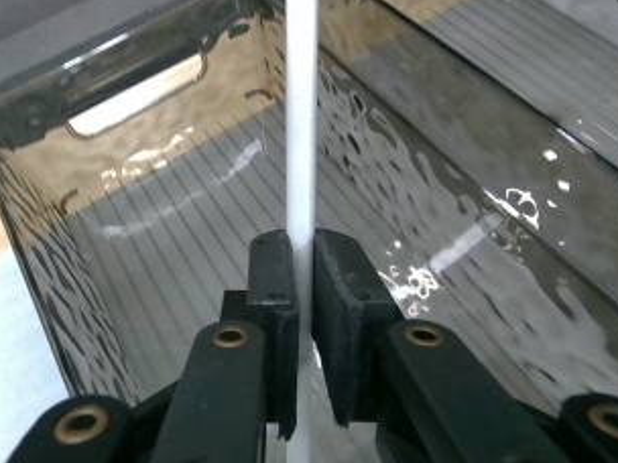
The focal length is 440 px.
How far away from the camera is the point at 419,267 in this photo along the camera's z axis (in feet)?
0.740

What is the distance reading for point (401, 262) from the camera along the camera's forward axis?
0.742ft

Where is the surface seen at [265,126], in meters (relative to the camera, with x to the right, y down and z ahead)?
(-0.027, -0.064, 0.270)

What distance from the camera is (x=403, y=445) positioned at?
0.069 metres

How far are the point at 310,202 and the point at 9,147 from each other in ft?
0.620

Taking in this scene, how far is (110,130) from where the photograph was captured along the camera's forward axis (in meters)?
0.241

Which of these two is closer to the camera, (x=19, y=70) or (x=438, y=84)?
(x=438, y=84)

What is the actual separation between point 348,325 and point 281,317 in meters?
0.012

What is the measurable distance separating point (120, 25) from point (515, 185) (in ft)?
5.015

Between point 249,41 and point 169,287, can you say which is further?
point 249,41

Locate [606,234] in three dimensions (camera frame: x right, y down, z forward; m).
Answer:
(0.111, 0.001, 0.177)

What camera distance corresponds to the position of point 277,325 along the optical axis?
0.075 metres

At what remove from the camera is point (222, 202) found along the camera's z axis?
0.245 metres

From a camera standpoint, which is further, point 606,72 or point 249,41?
point 606,72

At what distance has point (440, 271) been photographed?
0.223m

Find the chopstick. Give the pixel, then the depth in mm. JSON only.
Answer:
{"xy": [301, 114], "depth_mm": 98}

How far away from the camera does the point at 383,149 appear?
0.203 m

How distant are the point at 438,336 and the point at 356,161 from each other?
167 millimetres
